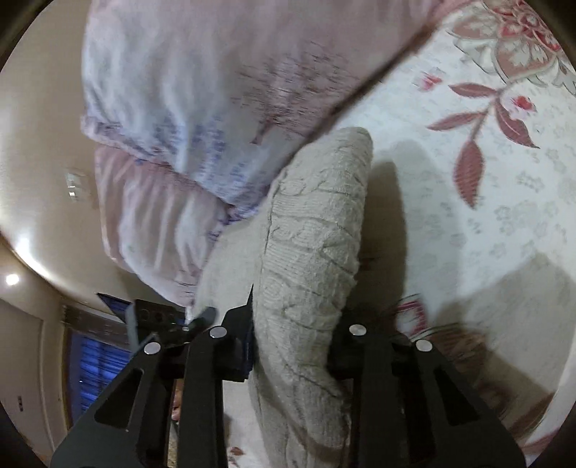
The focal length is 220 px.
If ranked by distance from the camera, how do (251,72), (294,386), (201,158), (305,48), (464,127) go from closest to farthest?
(294,386) → (464,127) → (305,48) → (251,72) → (201,158)

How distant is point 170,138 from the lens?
239 mm

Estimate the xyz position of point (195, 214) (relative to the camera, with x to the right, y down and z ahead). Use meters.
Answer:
(-0.157, -0.032, 0.355)

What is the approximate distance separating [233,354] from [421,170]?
0.450 ft

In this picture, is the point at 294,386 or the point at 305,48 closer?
the point at 294,386

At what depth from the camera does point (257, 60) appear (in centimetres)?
15.0

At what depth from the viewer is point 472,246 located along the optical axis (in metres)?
0.08

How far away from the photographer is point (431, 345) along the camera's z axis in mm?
63

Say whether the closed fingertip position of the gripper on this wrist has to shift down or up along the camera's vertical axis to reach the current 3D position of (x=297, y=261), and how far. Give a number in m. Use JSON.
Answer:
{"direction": "up", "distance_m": 0.025}

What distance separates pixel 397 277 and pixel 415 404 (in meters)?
0.07

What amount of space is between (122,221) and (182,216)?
15.7 cm

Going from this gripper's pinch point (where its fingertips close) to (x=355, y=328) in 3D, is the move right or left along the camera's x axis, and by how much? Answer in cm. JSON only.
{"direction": "right", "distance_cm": 2.5}

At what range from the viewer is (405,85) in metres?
0.13

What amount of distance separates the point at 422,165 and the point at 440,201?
2.9 centimetres

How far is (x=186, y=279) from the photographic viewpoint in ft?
1.54

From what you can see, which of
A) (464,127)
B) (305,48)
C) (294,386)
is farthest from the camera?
(305,48)

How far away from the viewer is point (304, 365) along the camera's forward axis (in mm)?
68

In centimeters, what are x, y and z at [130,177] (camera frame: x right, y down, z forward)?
(-28.1, -10.1, 31.6)

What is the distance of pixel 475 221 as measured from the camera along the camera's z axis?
77 millimetres

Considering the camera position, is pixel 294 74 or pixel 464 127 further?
pixel 294 74

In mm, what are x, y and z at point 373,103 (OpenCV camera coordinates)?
(77, -117, 164)

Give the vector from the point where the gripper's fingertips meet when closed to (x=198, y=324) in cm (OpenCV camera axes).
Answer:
(-9.6, 6.0, 7.9)

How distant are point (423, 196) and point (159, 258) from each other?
1.542 ft

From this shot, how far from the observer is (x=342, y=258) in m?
0.09

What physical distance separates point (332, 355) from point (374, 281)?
0.217 ft

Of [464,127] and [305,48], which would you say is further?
[305,48]

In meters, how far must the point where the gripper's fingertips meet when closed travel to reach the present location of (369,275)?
0.05
